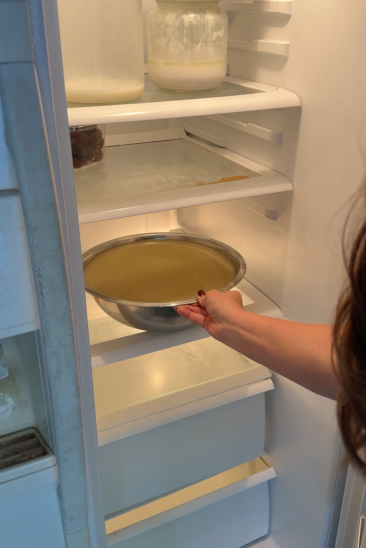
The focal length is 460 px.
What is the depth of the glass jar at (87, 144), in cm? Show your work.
Opposite edges: (87, 125), (87, 166)
True span ~ 8.9 cm
Apparent span = 166 - 125 = 41 px
Depth = focal length * true span / apparent span = 460 * 8.9 / 41 = 99.9 cm
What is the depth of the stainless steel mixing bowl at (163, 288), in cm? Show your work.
Opposite edges: (83, 277), (244, 277)
True span ~ 31.7 cm
Apparent span = 244 - 83 = 161 px
Depth = focal length * true span / apparent span = 460 * 31.7 / 161 = 90.6 cm
